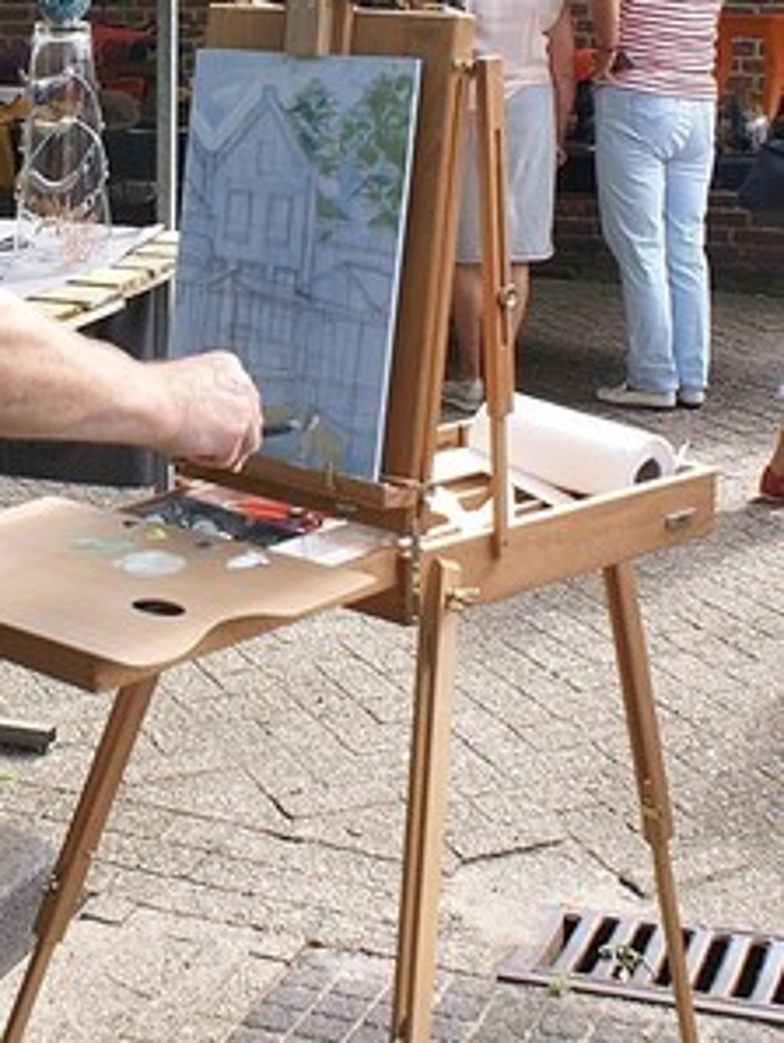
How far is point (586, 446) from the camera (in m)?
3.230
